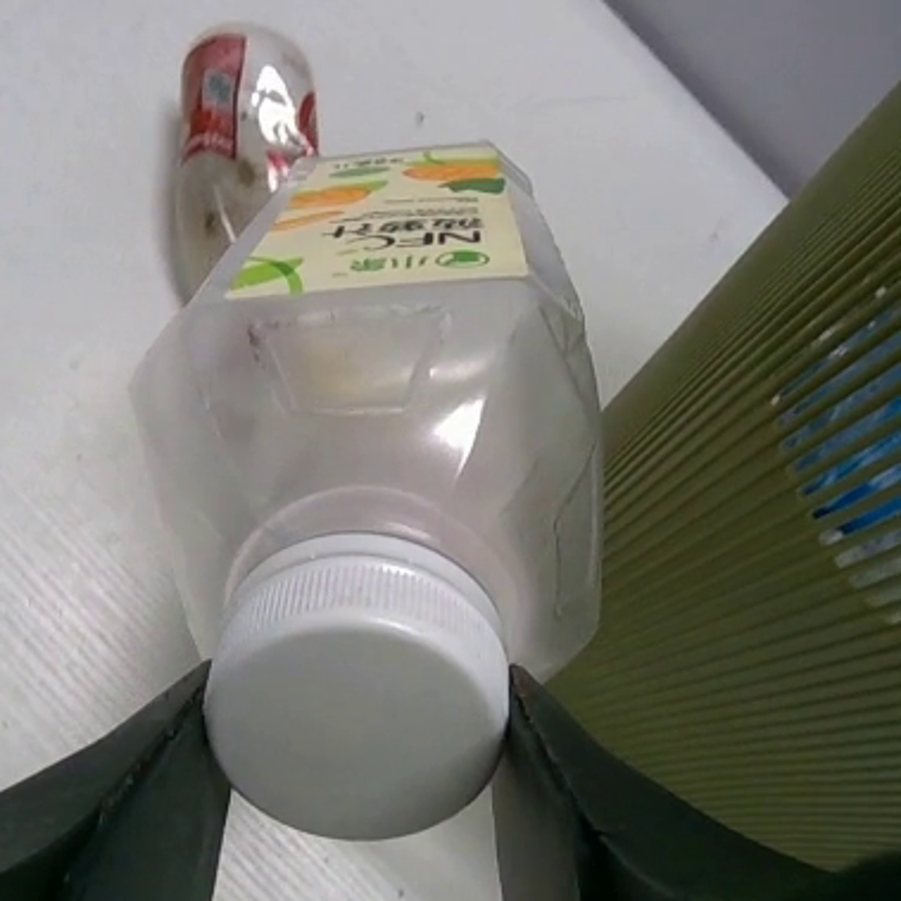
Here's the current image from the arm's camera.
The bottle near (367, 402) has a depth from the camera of 137 millimeters.
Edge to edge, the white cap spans 38 millimeters.
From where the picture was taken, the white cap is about 116 millimeters away.
